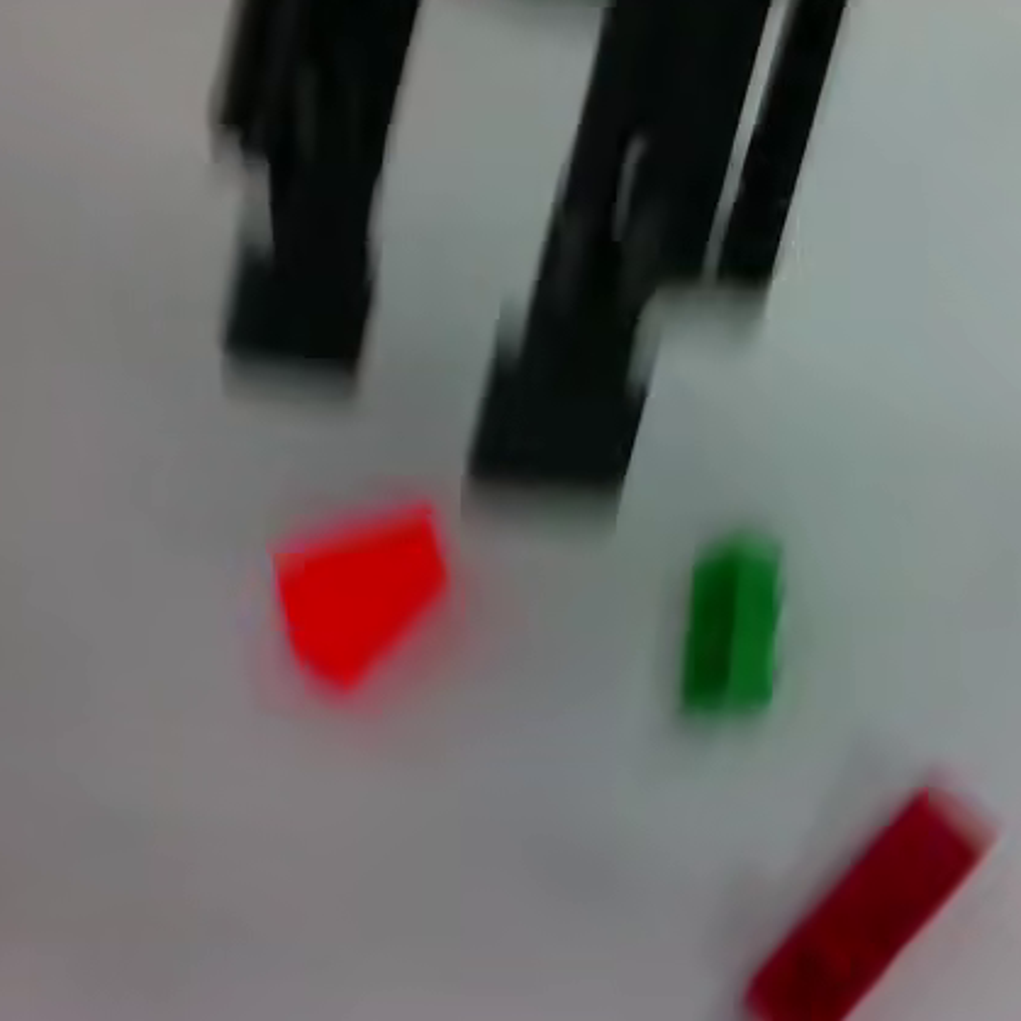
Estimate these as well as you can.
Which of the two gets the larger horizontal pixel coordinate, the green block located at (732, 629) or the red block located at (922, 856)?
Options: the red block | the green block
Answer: the red block
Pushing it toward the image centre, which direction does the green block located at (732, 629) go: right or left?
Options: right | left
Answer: left
